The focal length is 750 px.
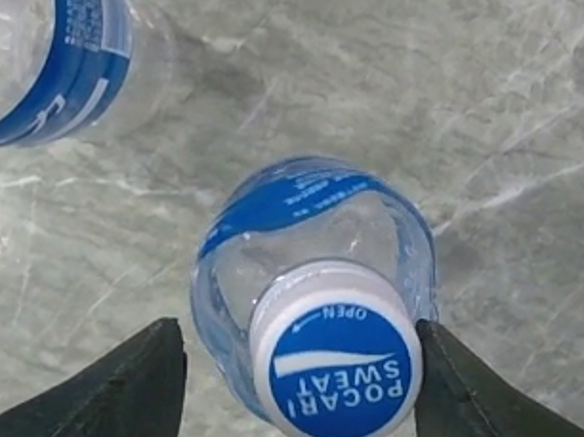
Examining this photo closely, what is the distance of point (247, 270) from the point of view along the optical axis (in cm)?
17.2

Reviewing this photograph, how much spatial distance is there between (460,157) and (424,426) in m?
0.22

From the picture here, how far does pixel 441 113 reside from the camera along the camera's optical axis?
33.1cm

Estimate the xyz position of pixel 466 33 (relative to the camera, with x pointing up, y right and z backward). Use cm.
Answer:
(8.0, 7.6, -32.6)

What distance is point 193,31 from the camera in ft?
1.06

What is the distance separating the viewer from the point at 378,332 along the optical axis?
131 millimetres

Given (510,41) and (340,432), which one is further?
(510,41)

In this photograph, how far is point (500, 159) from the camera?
1.096 ft

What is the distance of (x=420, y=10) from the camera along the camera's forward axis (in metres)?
0.32

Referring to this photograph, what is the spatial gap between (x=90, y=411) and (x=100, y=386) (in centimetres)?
1.0

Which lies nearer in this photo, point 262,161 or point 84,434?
point 84,434

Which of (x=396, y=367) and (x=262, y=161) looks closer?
(x=396, y=367)

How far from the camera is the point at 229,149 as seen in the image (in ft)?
1.08

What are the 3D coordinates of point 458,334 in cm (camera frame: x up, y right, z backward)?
(-5.4, 7.8, -34.6)

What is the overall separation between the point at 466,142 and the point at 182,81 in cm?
12.7

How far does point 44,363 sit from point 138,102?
0.12 metres

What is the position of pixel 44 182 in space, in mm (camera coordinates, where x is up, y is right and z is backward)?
(15, -107, -330)

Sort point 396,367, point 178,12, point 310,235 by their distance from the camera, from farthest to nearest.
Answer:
point 178,12, point 310,235, point 396,367

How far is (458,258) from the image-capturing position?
1.116ft

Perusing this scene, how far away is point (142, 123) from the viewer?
1.074ft

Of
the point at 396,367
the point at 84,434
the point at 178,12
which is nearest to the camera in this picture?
the point at 84,434

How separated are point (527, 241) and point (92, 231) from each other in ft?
0.64

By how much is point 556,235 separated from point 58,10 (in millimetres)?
252
